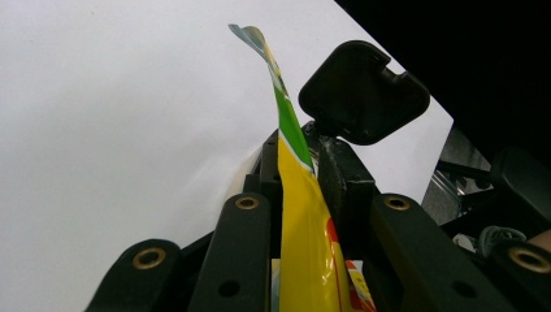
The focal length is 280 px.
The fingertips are 17 cm off the table.
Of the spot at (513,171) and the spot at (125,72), the spot at (125,72) is lower.
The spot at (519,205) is 6 cm above the table.
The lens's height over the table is 26 cm.
